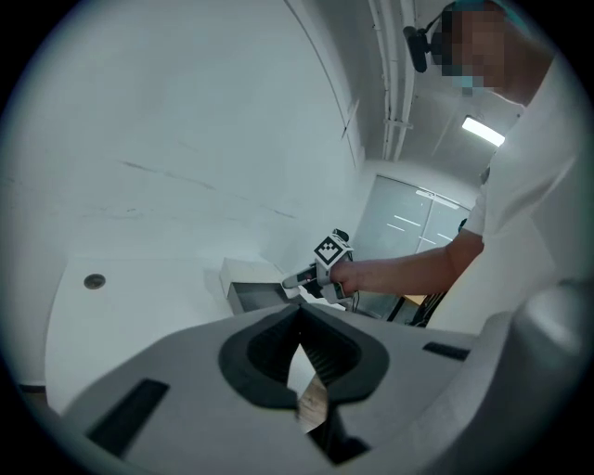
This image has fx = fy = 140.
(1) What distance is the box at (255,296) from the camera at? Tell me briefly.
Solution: The estimated depth of the box at (255,296) from the camera is 45.5cm.
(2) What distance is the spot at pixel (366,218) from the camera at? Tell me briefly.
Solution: The estimated depth of the spot at pixel (366,218) from the camera is 201.8cm.
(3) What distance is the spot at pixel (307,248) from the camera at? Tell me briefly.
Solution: The estimated depth of the spot at pixel (307,248) from the camera is 143.9cm.
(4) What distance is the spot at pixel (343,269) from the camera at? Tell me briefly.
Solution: The estimated depth of the spot at pixel (343,269) from the camera is 30.6cm.
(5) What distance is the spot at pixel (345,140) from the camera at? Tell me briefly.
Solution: The estimated depth of the spot at pixel (345,140) from the camera is 115.9cm.
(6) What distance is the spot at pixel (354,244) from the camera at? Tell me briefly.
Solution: The estimated depth of the spot at pixel (354,244) from the camera is 212.1cm.
